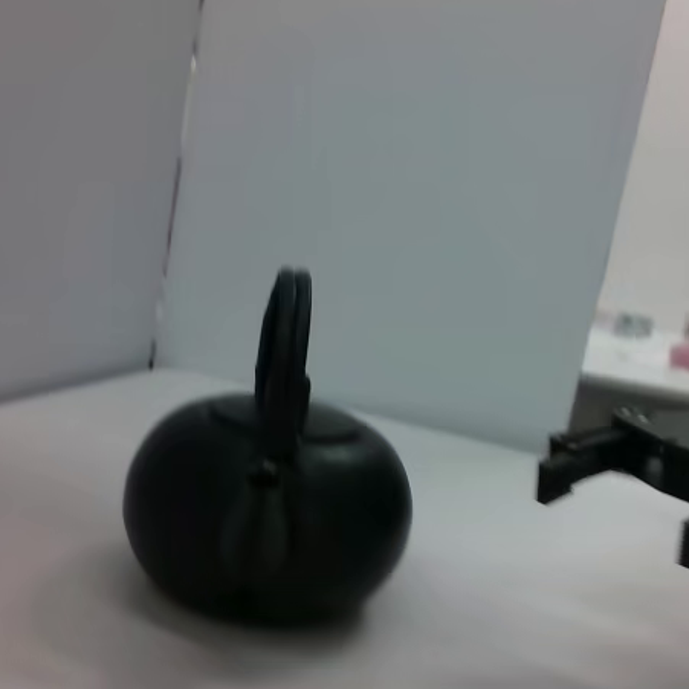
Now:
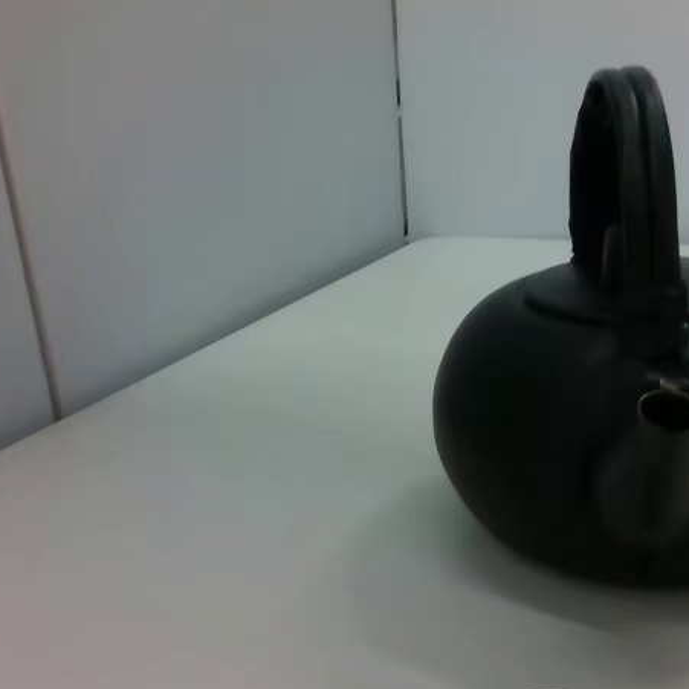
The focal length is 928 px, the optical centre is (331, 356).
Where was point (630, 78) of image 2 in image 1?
[296, 277]
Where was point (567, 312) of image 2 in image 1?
[233, 421]
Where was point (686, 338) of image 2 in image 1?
[298, 448]
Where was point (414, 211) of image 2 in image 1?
[163, 348]
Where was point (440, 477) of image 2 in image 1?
[126, 542]
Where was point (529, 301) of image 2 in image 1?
[213, 413]
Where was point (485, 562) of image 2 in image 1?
[142, 600]
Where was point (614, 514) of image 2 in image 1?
[231, 559]
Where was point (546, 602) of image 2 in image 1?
[178, 628]
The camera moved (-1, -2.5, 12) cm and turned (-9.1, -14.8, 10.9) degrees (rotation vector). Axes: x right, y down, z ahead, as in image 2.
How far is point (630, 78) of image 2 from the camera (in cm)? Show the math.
Same point in image 1: (296, 277)
Lens distortion: small
Without the rotation = (296, 277) rotated by (9.1, 14.8, -10.9) degrees = (511, 107)
Parallax in x = 511 - 630 = -119 px
Pixels from centre = 511 - 331 = 180 px
Depth = (focal length * move right - pixels from centre * move ahead) / parallax = (928 * (-1) - 180 * 12) / (-119) = (-928 - 2160) / (-119) = -3088 / (-119) = 25.9 cm
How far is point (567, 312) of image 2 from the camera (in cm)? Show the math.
Same point in image 1: (233, 421)
Lens distortion: small
Without the rotation = (233, 421) rotated by (9.1, 14.8, -10.9) degrees = (473, 268)
Parallax in x = 473 - 567 = -94 px
Pixels from centre = 473 - 331 = 142 px
Depth = (focal length * move right - pixels from centre * move ahead) / parallax = (928 * (-1) - 142 * 12) / (-94) = (-928 - 1704) / (-94) = -2632 / (-94) = 28.0 cm
